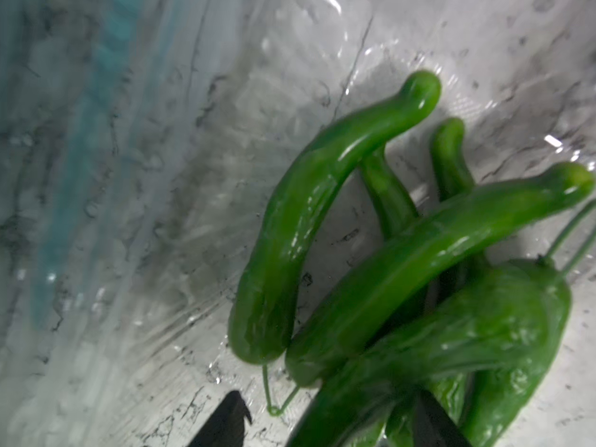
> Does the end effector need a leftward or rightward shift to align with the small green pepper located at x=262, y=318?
Left, no doubt.
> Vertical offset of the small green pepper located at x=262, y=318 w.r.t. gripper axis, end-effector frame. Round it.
Estimate: 2 centimetres up.
